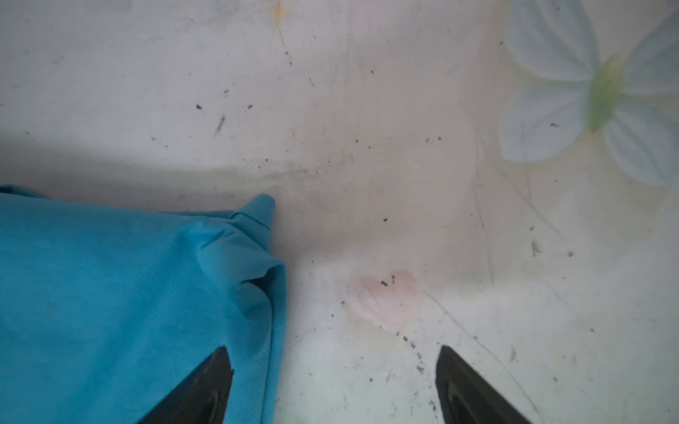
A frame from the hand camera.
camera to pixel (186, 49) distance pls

0.124 meters

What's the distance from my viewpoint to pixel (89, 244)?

0.102 meters

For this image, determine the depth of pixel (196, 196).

0.131 meters

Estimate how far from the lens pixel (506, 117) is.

0.116 meters

